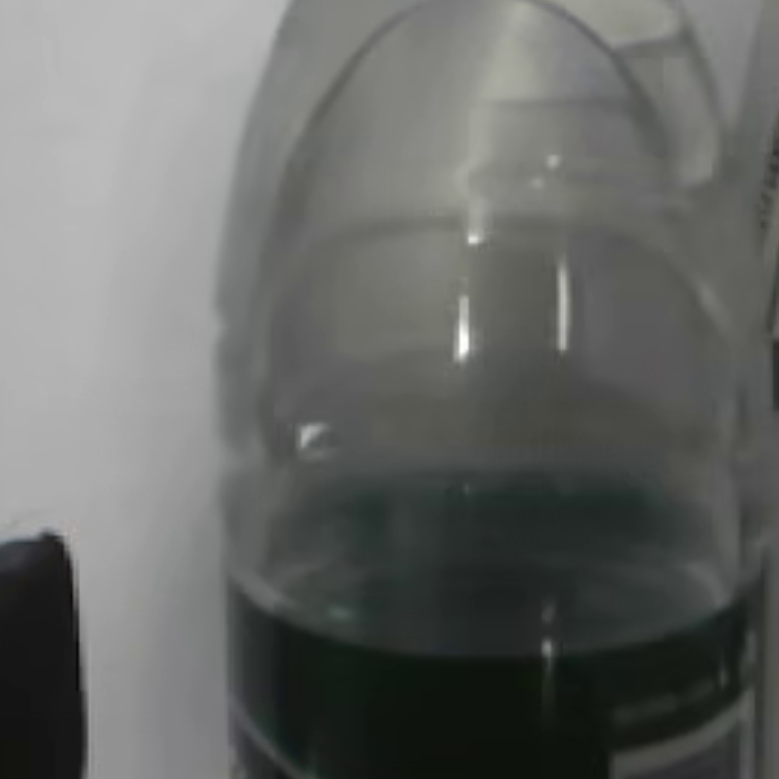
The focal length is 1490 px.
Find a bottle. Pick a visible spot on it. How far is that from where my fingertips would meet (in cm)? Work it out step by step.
Where the fingertips would meet: pixel (502, 692), depth ~ 12.0 cm
Bottle: pixel (491, 345), depth ~ 14.3 cm
Ahead = object depth - fingertip depth = 14.3 - 12.0 = 2.3 cm
Right of the fingertips ~ -0.1 cm
Down from the fingertips ~ -2.6 cm
Total distance = sqrt(ahead**2 + right**2 + down**2) = sqrt(2.3**2 + (-0.1)**2 + (-2.6)**2) = 3.5 cm
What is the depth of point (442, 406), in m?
0.14
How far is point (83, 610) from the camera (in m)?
0.20
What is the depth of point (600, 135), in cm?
18.7
